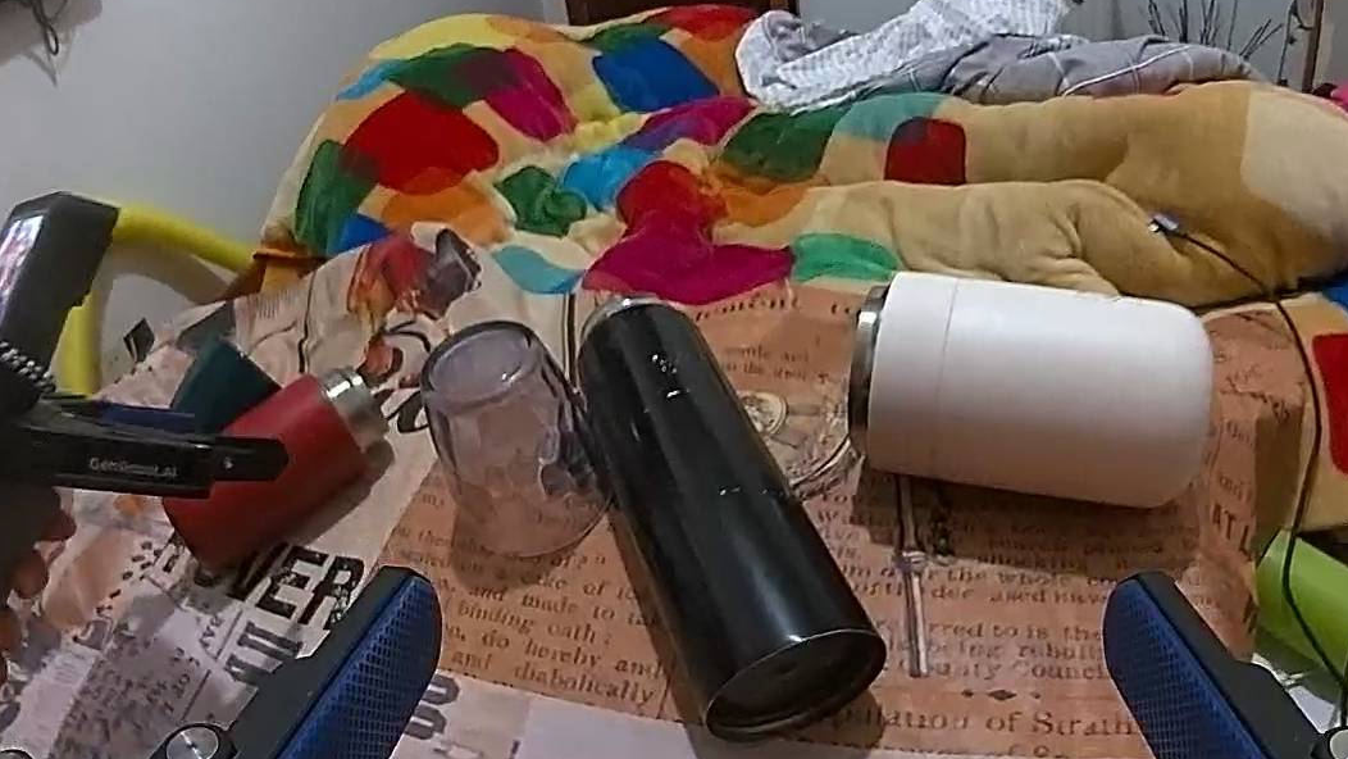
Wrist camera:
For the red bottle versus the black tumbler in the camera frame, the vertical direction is up.
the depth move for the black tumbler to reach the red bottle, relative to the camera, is farther
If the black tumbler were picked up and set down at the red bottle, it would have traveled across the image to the left.
